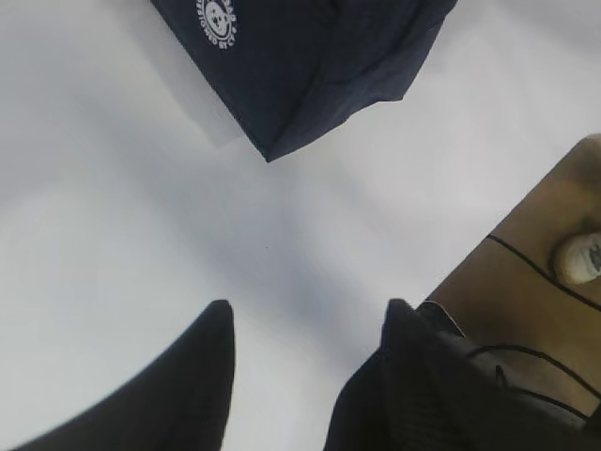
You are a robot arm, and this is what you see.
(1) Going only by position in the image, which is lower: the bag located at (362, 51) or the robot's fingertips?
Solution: the robot's fingertips
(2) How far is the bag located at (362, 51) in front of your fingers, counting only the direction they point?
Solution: 152 mm
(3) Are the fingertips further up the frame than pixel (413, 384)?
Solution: yes
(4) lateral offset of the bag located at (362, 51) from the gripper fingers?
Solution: 28 mm to the right
